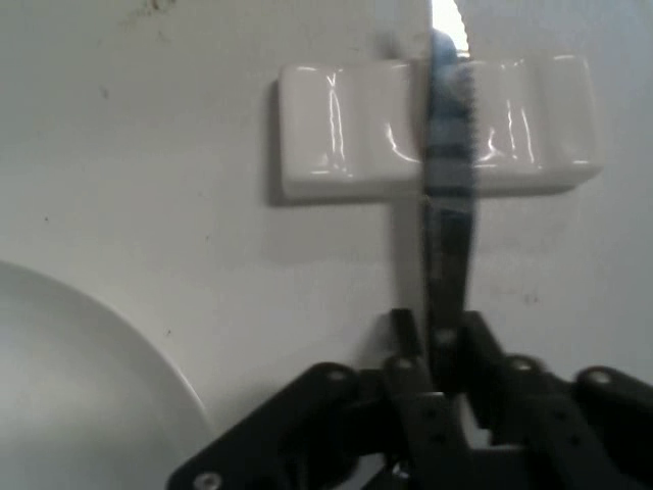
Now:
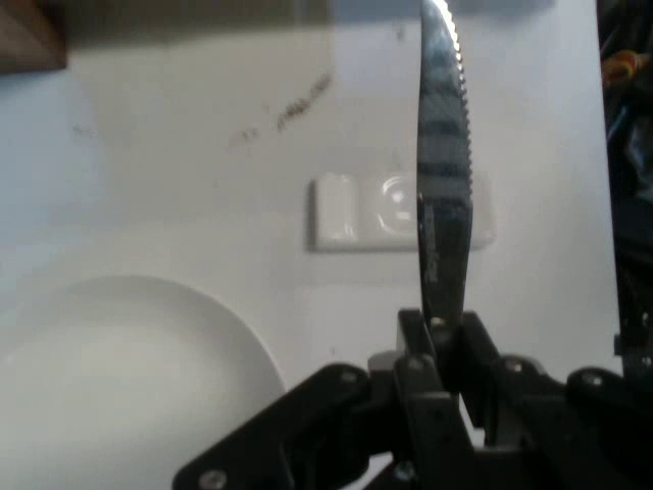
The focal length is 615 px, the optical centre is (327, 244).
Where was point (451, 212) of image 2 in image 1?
moved
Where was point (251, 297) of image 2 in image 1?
[172, 285]
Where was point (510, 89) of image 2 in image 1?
out of view
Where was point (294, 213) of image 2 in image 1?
[243, 137]
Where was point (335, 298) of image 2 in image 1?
[319, 282]
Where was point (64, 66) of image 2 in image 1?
out of view
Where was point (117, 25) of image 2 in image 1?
out of view
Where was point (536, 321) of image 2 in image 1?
out of view
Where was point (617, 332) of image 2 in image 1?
out of view
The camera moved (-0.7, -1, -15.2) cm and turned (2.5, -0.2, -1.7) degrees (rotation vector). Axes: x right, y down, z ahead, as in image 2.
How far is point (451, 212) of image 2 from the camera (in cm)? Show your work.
In image 1: it moved, so can't triangulate
Estimated depth ≈ 17.0 cm
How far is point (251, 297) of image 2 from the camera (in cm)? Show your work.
In image 1: (172, 285)
Lens distortion: small
Without the rotation = (172, 285) rotated by (-2.5, 0.2, 1.7) degrees = (172, 307)
Shift in x = 172 - 251 = -79 px
Pixels from centre = 172 - 327 = -155 px
Depth = (focal length * move right - pixels from centre * move ahead) / shift = (615 * (-0.7) - (-155) * (-15.2)) / (-79) = (-430.5 - 2356) / (-79) = -2786.5 / (-79) = 35.3 cm
